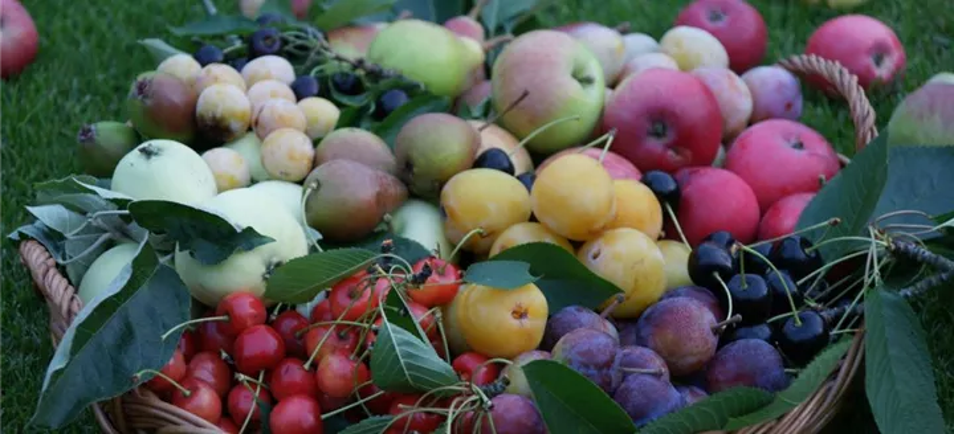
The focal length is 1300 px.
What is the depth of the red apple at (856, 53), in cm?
97.1
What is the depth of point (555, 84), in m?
0.784
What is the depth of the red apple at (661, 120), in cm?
76.4
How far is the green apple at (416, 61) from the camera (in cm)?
82.6
